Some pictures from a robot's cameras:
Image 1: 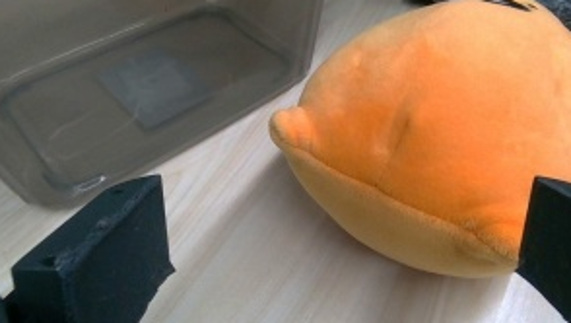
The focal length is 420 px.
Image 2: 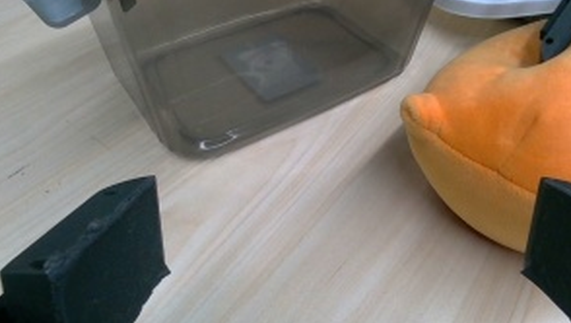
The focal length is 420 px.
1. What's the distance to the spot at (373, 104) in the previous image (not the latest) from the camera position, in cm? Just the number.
15.1
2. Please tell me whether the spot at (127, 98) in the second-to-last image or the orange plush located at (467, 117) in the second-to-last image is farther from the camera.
spot at (127, 98) in the second-to-last image
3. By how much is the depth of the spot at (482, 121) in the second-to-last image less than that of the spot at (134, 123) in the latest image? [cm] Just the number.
14.0
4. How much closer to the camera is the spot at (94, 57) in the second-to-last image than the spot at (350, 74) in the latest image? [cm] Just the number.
10.0
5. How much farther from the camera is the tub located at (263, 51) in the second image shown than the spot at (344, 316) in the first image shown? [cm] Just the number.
3.3
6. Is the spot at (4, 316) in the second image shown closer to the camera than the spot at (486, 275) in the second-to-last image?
Yes.
